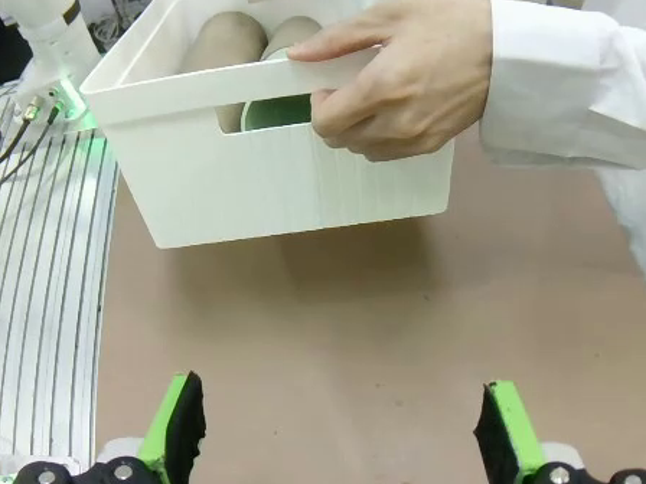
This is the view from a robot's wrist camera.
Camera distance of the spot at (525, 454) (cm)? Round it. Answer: 9 centimeters
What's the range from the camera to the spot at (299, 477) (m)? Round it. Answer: 0.43 meters
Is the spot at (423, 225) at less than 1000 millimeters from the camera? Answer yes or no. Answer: yes
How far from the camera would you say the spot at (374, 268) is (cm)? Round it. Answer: 54 centimeters
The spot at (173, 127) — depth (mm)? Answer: 350 millimeters
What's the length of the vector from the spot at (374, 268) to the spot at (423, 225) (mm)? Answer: 79 millimeters
